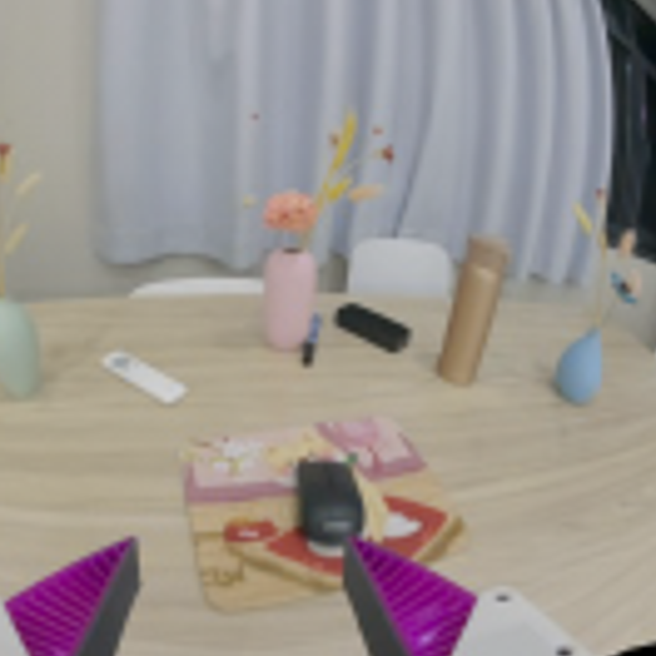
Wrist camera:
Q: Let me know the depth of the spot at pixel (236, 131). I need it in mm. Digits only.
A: 926
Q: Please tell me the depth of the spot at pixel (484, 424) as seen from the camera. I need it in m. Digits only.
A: 0.550
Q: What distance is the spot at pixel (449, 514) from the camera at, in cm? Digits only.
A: 40.1
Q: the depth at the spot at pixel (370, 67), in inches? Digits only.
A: 39.0
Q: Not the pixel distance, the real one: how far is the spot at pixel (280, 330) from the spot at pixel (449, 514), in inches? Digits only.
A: 13.6
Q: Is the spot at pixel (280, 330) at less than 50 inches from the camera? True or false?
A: True.
